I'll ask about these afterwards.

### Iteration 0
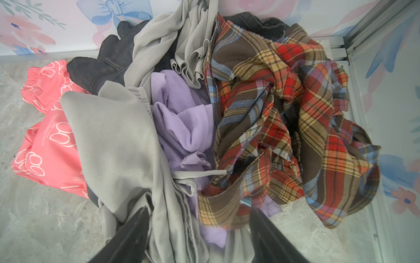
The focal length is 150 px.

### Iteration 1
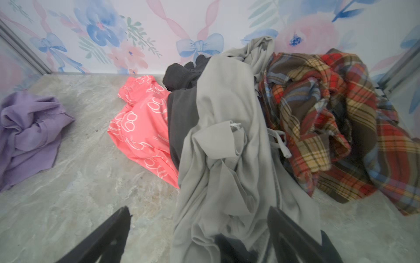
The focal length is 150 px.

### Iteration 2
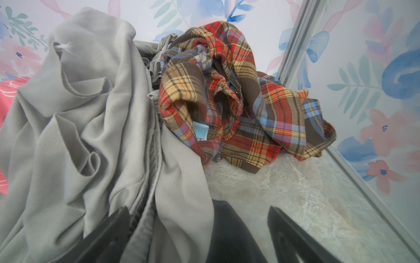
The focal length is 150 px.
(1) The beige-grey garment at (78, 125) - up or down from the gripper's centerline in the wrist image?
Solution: Up
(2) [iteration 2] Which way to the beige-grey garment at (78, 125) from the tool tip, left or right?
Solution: Left
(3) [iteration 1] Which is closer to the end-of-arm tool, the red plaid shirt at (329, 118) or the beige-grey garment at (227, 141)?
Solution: The beige-grey garment
